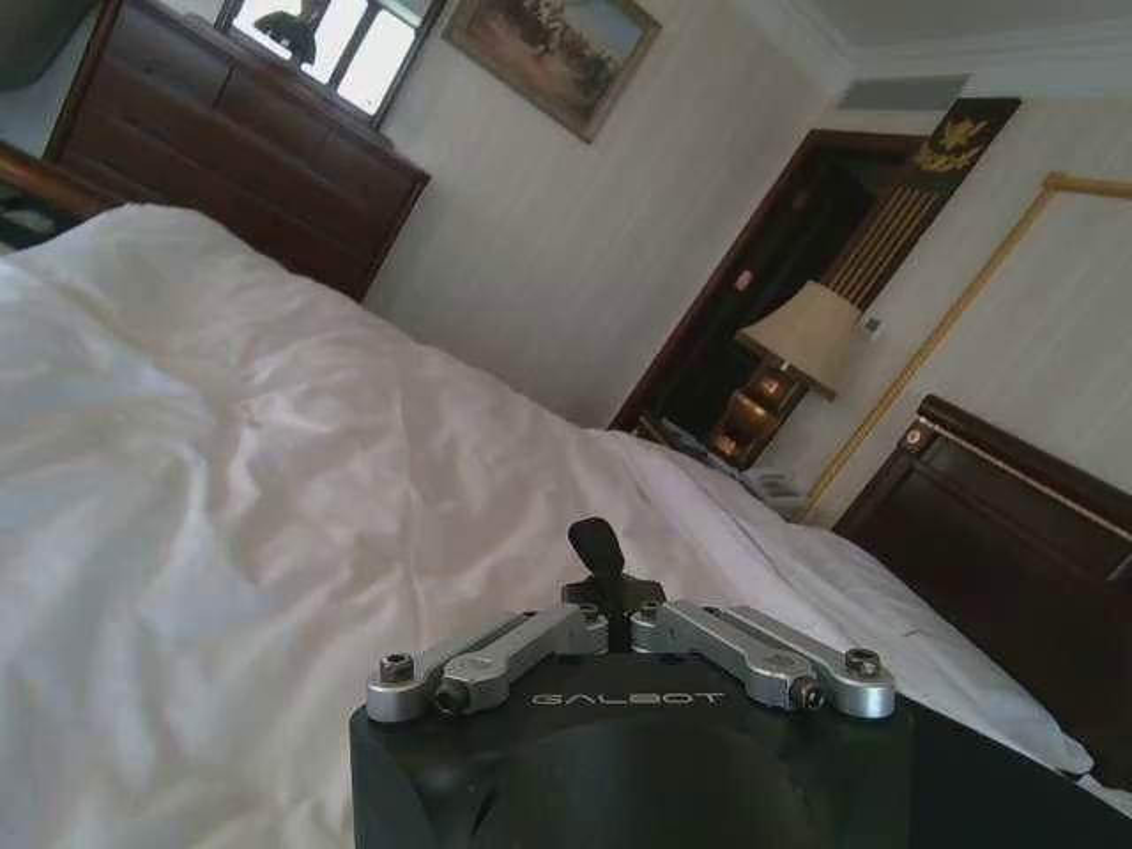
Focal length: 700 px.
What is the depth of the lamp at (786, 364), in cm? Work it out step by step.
Physical size ~ 60.0 cm
Edge pixels: (724, 414), (857, 309)
Apparent size = sqrt((857 - 724)**2 + (414 - 309)**2) = 169 px
Distance from the camera = focal length * physical size / apparent size = 700 * 60.0 / 169 = 248.5 cm
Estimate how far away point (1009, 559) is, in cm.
185.7
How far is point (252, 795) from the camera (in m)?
0.399
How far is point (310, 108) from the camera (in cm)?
250.5
